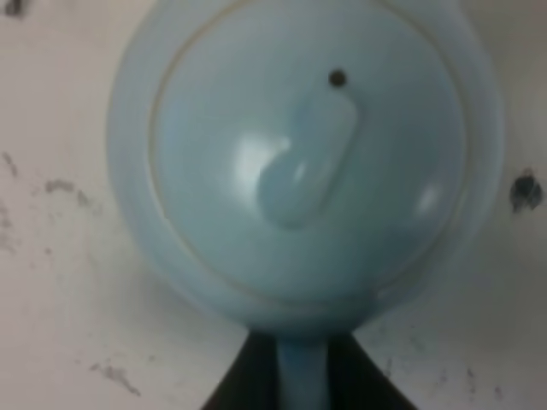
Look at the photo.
How far away from the viewer does point (135, 327) sit?
=> 166 mm
Distance of point (508, 396) from the lens?
=> 168 mm
Report the point-to-point distance between point (505, 140) and point (508, 396).
=> 83 mm
How far away from the viewer does point (91, 111) sit?
=> 151 mm
Calculate the distance from point (108, 56) to point (494, 111).
=> 111 mm
